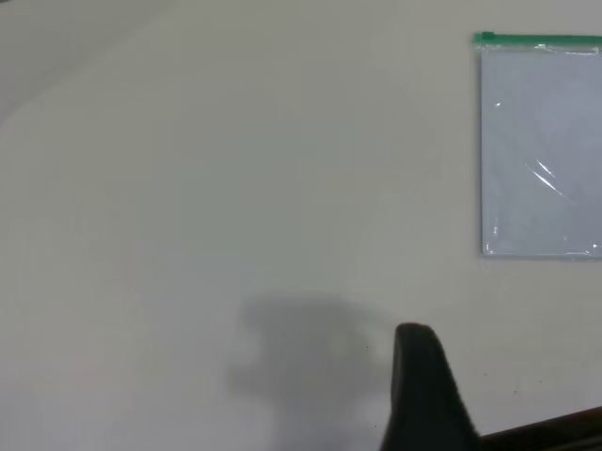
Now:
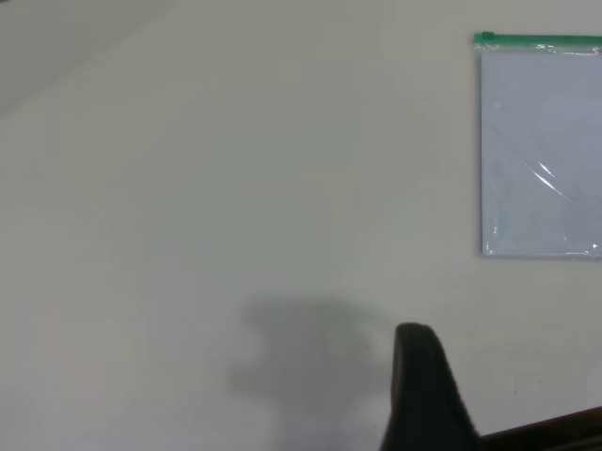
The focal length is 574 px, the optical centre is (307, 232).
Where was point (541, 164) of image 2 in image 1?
[541, 165]
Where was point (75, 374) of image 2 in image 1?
[75, 375]
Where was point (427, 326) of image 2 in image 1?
[427, 326]
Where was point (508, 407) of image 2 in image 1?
[508, 408]
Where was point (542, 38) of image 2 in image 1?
[542, 37]
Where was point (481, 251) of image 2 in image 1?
[481, 251]
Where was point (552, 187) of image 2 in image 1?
[553, 187]
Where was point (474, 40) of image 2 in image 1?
[474, 41]
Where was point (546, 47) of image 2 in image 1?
[546, 47]
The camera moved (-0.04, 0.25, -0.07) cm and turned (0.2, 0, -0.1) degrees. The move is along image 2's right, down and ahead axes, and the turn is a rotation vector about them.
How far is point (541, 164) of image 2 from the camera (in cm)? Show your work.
Match in image 1: (541, 165)
Lens distortion: small
With the camera's turn undone = (541, 165) rotated by (-0.2, 0, 0.1) degrees = (541, 167)
Shift in y = 167 - 164 = 3 px, too small to triangulate
Depth by eye ≈ 58.5 cm
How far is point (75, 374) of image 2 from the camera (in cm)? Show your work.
Match in image 1: (75, 375)
Lens distortion: small
With the camera's turn undone = (75, 375) rotated by (-0.2, 0, 0.1) degrees = (75, 377)
Shift in y = 377 - 374 = 3 px, too small to triangulate
Depth by eye ≈ 59.1 cm
